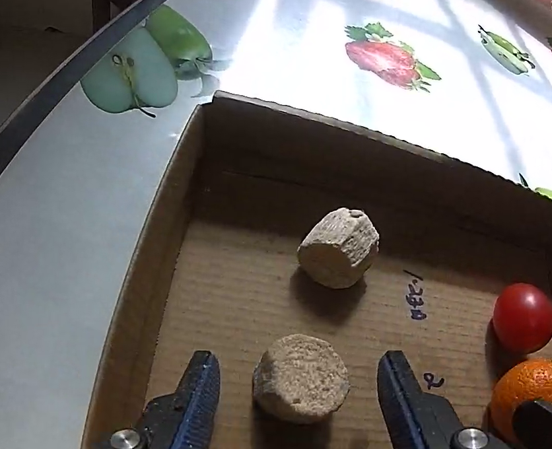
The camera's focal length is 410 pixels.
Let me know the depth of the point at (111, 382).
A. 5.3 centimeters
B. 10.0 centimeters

B.

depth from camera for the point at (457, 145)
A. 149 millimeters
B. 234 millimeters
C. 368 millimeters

B.

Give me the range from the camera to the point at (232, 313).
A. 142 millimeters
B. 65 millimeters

A.

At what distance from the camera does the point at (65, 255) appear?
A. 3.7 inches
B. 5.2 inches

B.

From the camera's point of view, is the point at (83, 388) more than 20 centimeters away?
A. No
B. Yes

A.

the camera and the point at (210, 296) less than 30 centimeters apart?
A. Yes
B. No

A.

